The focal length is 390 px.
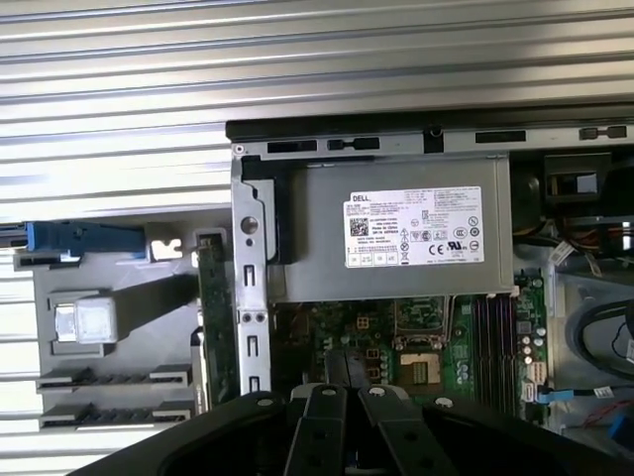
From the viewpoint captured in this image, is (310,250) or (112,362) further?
(112,362)

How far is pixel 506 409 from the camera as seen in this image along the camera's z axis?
35.6 centimetres

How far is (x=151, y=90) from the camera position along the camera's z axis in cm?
38.4

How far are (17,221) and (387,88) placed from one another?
1.287 ft

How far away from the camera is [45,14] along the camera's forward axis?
0.386 m

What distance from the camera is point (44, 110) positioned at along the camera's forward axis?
1.277 ft

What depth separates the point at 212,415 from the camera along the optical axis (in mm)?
99

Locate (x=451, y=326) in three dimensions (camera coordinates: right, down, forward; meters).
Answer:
(0.124, 0.078, 0.361)

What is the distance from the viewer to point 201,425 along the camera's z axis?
9.4 centimetres

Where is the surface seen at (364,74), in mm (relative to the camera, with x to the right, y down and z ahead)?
(44, -160, 372)

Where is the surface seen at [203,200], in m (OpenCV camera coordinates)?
(-0.112, -0.040, 0.383)

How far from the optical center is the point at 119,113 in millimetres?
386

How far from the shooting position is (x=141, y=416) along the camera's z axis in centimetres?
37.3

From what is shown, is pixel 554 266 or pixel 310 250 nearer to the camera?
pixel 310 250

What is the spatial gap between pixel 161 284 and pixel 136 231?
5.1 centimetres

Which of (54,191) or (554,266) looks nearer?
(554,266)

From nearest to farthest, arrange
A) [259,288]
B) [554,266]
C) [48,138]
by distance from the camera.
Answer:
[259,288] < [554,266] < [48,138]

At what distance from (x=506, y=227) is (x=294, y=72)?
10.07 inches

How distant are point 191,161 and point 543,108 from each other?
301 mm

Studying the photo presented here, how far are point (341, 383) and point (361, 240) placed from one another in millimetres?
103

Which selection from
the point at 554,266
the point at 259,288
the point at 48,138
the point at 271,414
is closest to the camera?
the point at 271,414

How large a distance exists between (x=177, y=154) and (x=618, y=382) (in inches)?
18.70

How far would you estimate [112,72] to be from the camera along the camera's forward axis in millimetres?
385
